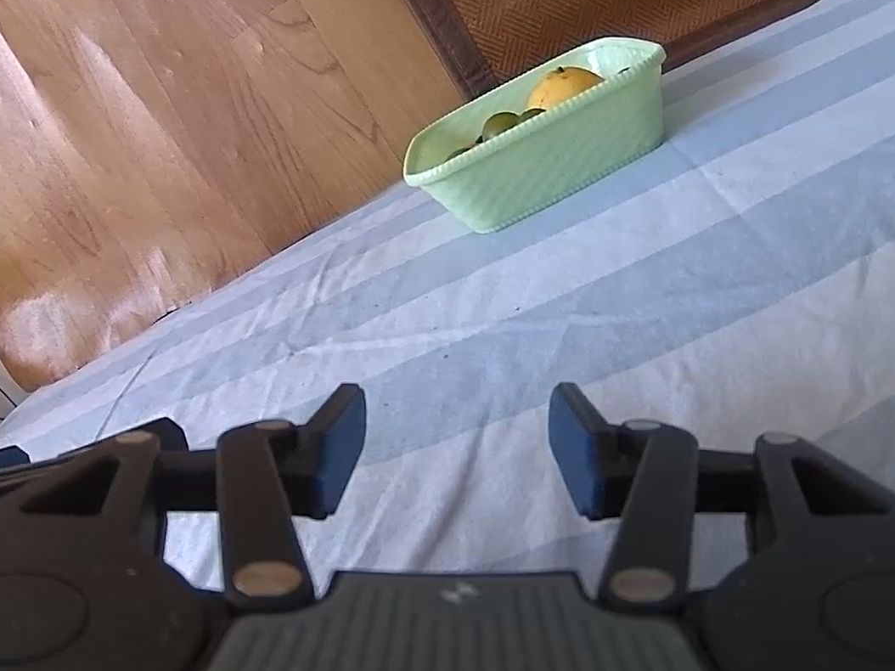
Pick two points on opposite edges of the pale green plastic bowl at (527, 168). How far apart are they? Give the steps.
Physical size: about 14.8 cm
Opposite edges: (430, 195), (659, 75)
Apparent size = sqrt((659 - 430)^2 + (195 - 75)^2) = 259 px
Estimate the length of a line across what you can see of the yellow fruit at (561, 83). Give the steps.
Physical size: about 4.3 cm
Opposite edges: (527, 101), (589, 70)
Apparent size = sqrt((589 - 527)^2 + (101 - 70)^2) = 69 px
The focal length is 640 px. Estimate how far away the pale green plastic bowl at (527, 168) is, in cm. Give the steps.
Depth = focal length * physical size / apparent size = 640 * 14.8 / 259 = 36.6 cm
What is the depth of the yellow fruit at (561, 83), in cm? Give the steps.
Depth = focal length * physical size / apparent size = 640 * 4.3 / 69 = 39.9 cm
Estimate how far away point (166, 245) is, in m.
0.698
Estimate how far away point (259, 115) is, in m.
0.636
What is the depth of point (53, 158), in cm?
65.8
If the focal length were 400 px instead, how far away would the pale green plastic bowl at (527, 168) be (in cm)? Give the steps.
Depth = focal length * physical size / apparent size = 400 * 14.8 / 259 = 22.9 cm
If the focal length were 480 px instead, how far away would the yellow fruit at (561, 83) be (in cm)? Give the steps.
Depth = focal length * physical size / apparent size = 480 * 4.3 / 69 = 29.9 cm
